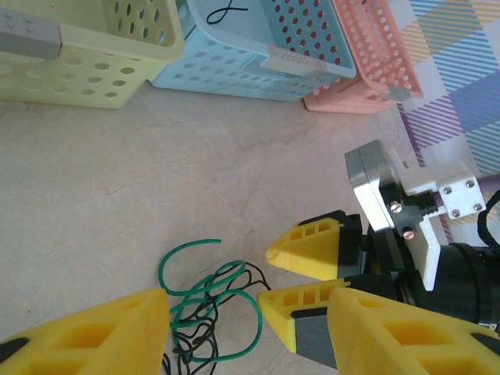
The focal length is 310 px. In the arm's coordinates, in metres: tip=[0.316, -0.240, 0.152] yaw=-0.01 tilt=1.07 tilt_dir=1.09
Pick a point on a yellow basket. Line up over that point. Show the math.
Yellow basket: pixel (117, 44)
Where the gripper would land: (106, 318)
Gap right in the picture ≈ -0.045 m, after correcting for the viewing angle (in raw pixels, the point is right of the landing spot)
Gap up in the picture ≈ 0.119 m
Picture right, in the arm's axes = (cos(yaw), sin(yaw)) = (cos(-0.01), sin(-0.01)) = (1.000, -0.010)
Picture up, in the arm's axes = (-sin(yaw), cos(yaw)) = (0.010, 1.000)
Move = gap right × picture right + gap up × picture up = -0.045 × (1.000, -0.010) + 0.119 × (0.010, 1.000) = (-0.044, 0.119) m
New position = tip + move = (0.316, -0.240) + (-0.044, 0.119) = (0.272, -0.121) m
Length of the move = √((-0.044)² + 0.119²) = 0.127 m
Lined up before moving (within 0.02 m)? 0.127 ≥ 0.02, so no
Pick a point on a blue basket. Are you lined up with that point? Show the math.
Blue basket: pixel (269, 51)
Where the gripper would land: (106, 318)
Gap right in the picture ≈ 0.053 m
Gap up in the picture ≈ 0.181 m
Picture right, in the arm's axes = (cos(yaw), sin(yaw)) = (cos(-0.01), sin(-0.01)) = (1.000, -0.010)
Picture up, in the arm's axes = (-sin(yaw), cos(yaw)) = (0.010, 1.000)
Move = gap right × picture right + gap up × picture up = 0.053 × (1.000, -0.010) + 0.181 × (0.010, 1.000) = (0.055, 0.180) m
New position = tip + move = (0.316, -0.240) + (0.055, 0.180) = (0.371, -0.060) m
Length of the move = √(0.055² + 0.180²) = 0.188 m
Lined up (within 0.02 m)? 0.188 ≥ 0.02, so no
